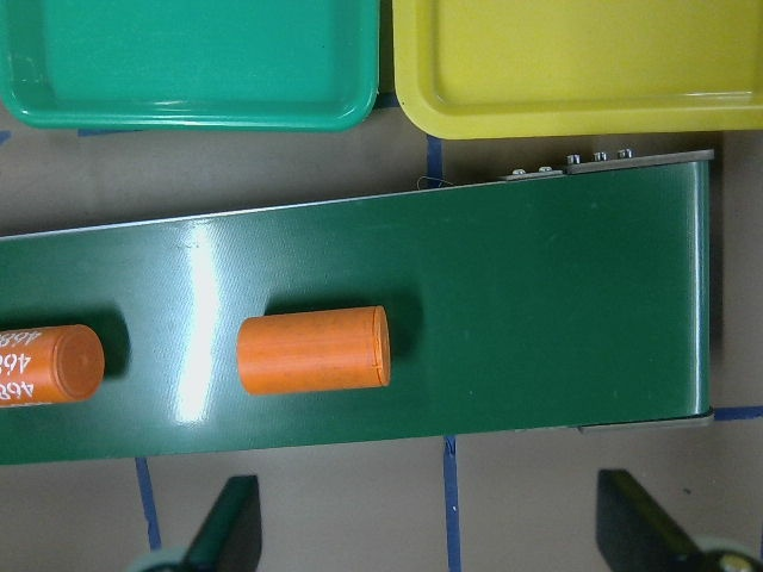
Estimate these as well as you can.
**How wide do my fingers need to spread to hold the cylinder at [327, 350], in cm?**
Around 4.3 centimeters.

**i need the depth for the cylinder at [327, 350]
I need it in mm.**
Around 302 millimeters.

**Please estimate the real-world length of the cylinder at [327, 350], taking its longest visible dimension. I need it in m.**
Around 0.085 meters.

